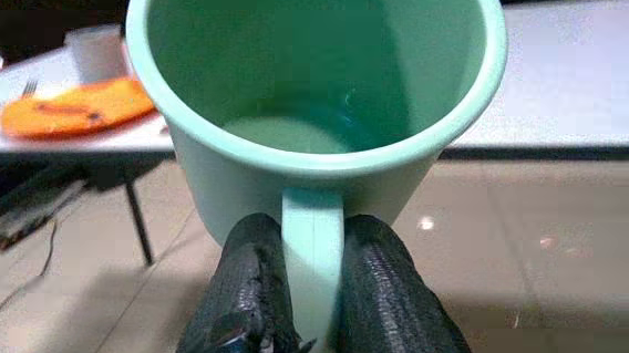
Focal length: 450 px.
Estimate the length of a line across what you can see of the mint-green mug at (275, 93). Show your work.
Physical span ≈ 7.0 cm
Endpoints: (129, 5), (419, 181)
Apparent span = √((419 − 129)² + (181 − 5)²) = 339 px
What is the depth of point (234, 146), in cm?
8.0
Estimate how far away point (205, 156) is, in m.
0.09
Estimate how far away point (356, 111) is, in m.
0.16
